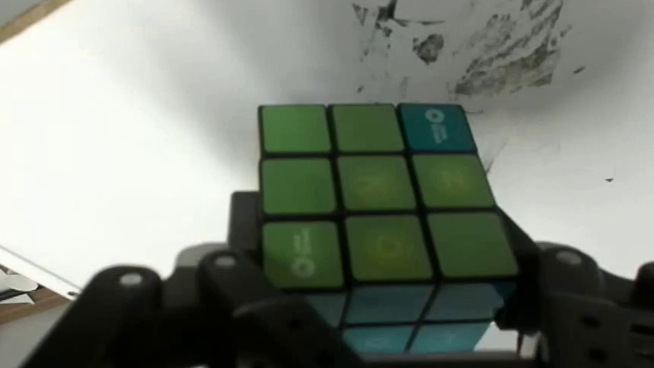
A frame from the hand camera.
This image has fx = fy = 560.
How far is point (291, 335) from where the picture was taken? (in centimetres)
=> 9.1 cm.
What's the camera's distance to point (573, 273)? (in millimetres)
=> 130 mm.
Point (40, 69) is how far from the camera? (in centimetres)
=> 20.8 cm.
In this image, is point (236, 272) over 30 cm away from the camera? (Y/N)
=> N.
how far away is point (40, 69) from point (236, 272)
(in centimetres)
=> 14.5 cm.
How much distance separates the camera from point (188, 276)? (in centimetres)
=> 12.4 cm.
